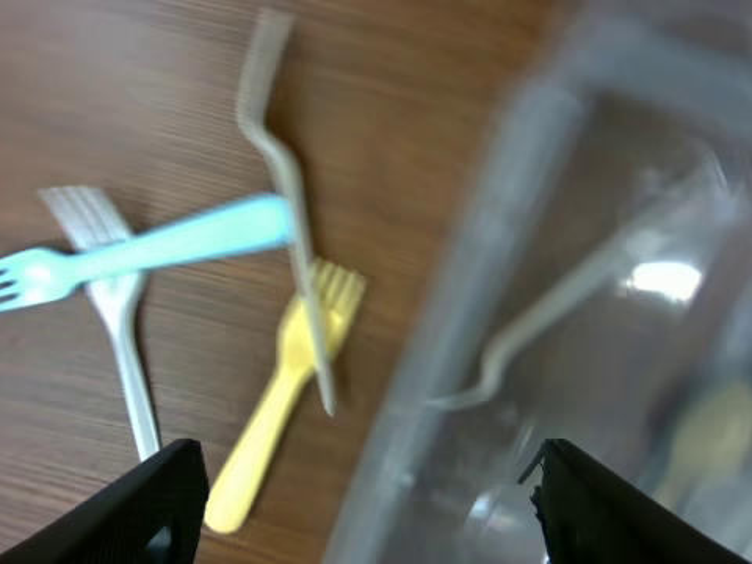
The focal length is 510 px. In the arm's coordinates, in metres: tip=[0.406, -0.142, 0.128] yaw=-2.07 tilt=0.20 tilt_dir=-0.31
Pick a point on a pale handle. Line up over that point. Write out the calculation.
Pale handle: at (242, 475)
Spot straight below the gripper: (387, 280)
Offset right in the picture ≈ -0.071 m
Offset up in the picture ≈ -0.101 m
Picture right, in the arm's axes = (cos(yaw), sin(yaw)) = (cos(-2.07), sin(-2.07)) = (-0.479, -0.878)
Picture up, in the arm's axes = (-sin(yaw), cos(yaw)) = (0.878, -0.479)
Move = offset right · picture right + offset up · picture up = -0.071 · (-0.479, -0.878) + (-0.101) · (0.878, -0.479) = (-0.055, 0.111) m
Target = tip + move = (0.406, -0.142) + (-0.055, 0.111) = (0.351, -0.031) m
Length of the move = √((-0.055)² + 0.111²) = 0.124 m
Lined up before the move (within 0.02 m)? 0.124 ≥ 0.02, so no
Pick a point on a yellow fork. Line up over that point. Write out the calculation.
Yellow fork: at (339, 282)
Spot straight below the gripper: (387, 280)
Offset right in the picture ≈ -0.021 m
Offset up in the picture ≈ -0.001 m
Picture right, in the arm's axes = (cos(yaw), sin(yaw)) = (cos(-2.07), sin(-2.07)) = (-0.479, -0.878)
Picture up, in the arm's axes = (-sin(yaw), cos(yaw)) = (0.878, -0.479)
Move = offset right · picture right + offset up · picture up = -0.021 · (-0.479, -0.878) + (-0.001) · (0.878, -0.479) = (0.009, 0.019) m
Target = tip + move = (0.406, -0.142) + (0.009, 0.019) = (0.415, -0.123) m
Length of the move = √(0.009² + 0.019²) = 0.021 m
Lined up before the move (within 0.02 m)? 0.021 ≥ 0.02, so no
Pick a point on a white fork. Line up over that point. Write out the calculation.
White fork: at (85, 212)
Spot straight below the gripper: (387, 280)
Offset right in the picture ≈ -0.134 m
Offset up in the picture ≈ 0.029 m
Picture right, in the arm's axes = (cos(yaw), sin(yaw)) = (cos(-2.07), sin(-2.07)) = (-0.479, -0.878)
Picture up, in the arm's axes = (-sin(yaw), cos(yaw)) = (0.878, -0.479)
Move = offset right · picture right + offset up · picture up = -0.134 · (-0.479, -0.878) + 0.029 · (0.878, -0.479) = (0.090, 0.104) m
Target = tip + move = (0.406, -0.142) + (0.090, 0.104) = (0.496, -0.038) m
Length of the move = √(0.090² + 0.104²) = 0.138 m
Lined up before the move (within 0.02 m)? 0.138 ≥ 0.02, so no
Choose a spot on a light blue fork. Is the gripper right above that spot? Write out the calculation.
Light blue fork: at (33, 276)
Spot straight below the gripper: (387, 280)
Offset right in the picture ≈ -0.164 m
Offset up in the picture ≈ 0.000 m
Picture right, in the arm's axes = (cos(yaw), sin(yaw)) = (cos(-2.07), sin(-2.07)) = (-0.479, -0.878)
Picture up, in the arm's axes = (-sin(yaw), cos(yaw)) = (0.878, -0.479)
Move = offset right · picture right + offset up · picture up = -0.164 · (-0.479, -0.878) + 0.000 · (0.878, -0.479) = (0.079, 0.144) m
Target = tip + move = (0.406, -0.142) + (0.079, 0.144) = (0.485, 0.002) m
Length of the move = √(0.079² + 0.144²) = 0.164 m
Lined up (within 0.02 m)? 0.164 ≥ 0.02, so no
